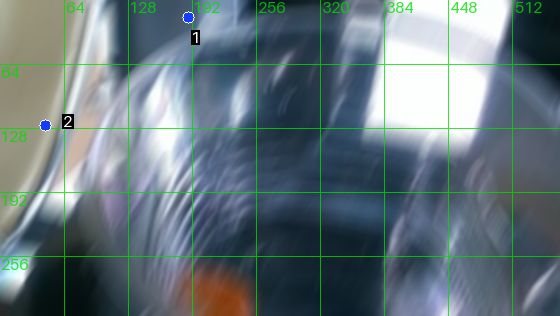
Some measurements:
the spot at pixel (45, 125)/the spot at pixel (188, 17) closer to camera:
spot at pixel (45, 125)
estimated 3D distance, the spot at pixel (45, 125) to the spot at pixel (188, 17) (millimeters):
1059
